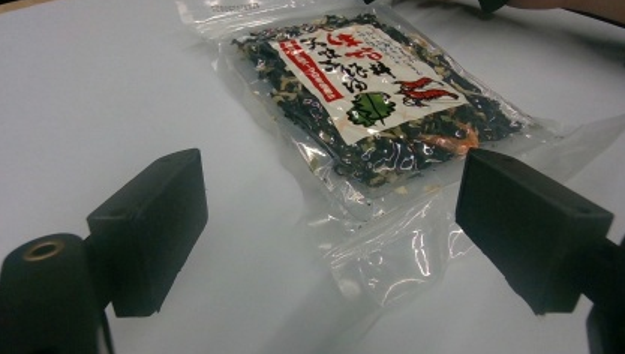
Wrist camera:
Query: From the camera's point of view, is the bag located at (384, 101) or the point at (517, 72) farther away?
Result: point at (517, 72)
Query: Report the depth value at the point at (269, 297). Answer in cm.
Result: 14.8
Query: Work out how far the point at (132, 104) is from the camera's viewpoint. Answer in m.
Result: 0.228
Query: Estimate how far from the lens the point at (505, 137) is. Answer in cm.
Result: 21.4
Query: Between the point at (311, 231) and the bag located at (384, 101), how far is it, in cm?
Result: 10.2
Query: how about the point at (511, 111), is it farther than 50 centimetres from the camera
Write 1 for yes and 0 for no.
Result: 0
